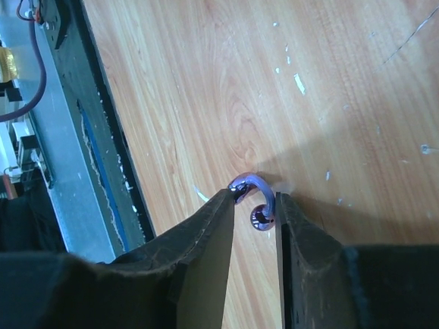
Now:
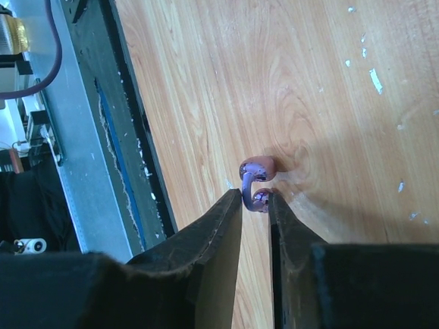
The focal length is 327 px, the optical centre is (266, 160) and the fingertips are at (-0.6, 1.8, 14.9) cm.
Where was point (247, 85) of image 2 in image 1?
[203, 96]
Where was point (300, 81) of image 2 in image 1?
[244, 89]
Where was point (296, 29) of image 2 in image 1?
[236, 44]
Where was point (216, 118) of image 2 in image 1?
[181, 129]
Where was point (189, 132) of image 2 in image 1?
[160, 144]
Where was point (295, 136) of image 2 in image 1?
[244, 138]
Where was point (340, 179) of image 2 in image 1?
[281, 174]
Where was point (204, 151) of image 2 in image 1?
[173, 161]
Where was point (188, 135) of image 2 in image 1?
[159, 147]
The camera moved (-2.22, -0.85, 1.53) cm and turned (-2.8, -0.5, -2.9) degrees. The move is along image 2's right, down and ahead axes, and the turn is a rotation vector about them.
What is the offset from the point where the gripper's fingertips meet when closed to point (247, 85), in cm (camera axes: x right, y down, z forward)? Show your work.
In image 1: (203, 96)
Lens distortion: small
Without the rotation = (203, 96) rotated by (2.8, 0.5, 2.9) degrees = (209, 76)
Disparity in x = 209 - 247 = -38 px
Pixels from centre = 209 - 266 = -57 px
Depth = (focal length × move right - pixels from centre × move ahead) / disparity = (327 × (-2.22) - (-57) × 1.53) / (-38) = (-725.94 - (-87.21)) / (-38) = -638.73 / (-38) = 16.8 cm
Right of the camera = (x - centre x) × depth / focal length = (247 - 266) × 16.8 / 327 = -1.0 cm
Down from the camera = (y - centre y) × depth / focal length = (85 - 160) × 16.8 / 327 = -3.9 cm
From the fingertips = (right, down, depth) - fingertips = (-1.0, -3.9, 16.8) - (-0.6, 1.8, 14.9) = (-0.4, -5.7, 1.9) cm
Would the fingertips close on that exact spot? no
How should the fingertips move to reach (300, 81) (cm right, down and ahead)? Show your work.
In image 1: (244, 89)
Lens distortion: small
Without the rotation = (244, 89) rotated by (2.8, 0.5, 2.9) degrees = (251, 71)
Disparity in x = 251 - 300 = -49 px
Pixels from centre = 251 - 266 = -15 px
Depth = (focal length × move right - pixels from centre × move ahead) / disparity = (327 × (-2.22) - (-15) × 1.53) / (-49) = (-725.94 - (-22.95)) / (-49) = -702.99 / (-49) = 14.3 cm
Right of the camera = (x - centre x) × depth / focal length = (300 - 266) × 14.3 / 327 = 1.5 cm
Down from the camera = (y - centre y) × depth / focal length = (81 - 160) × 14.3 / 327 = -3.5 cm
From the fingertips = (right, down, depth) - fingertips = (1.5, -3.5, 14.3) - (-0.6, 1.8, 14.9) = (2.1, -5.3, -0.6) cm
Would the fingertips close on that exact spot? no
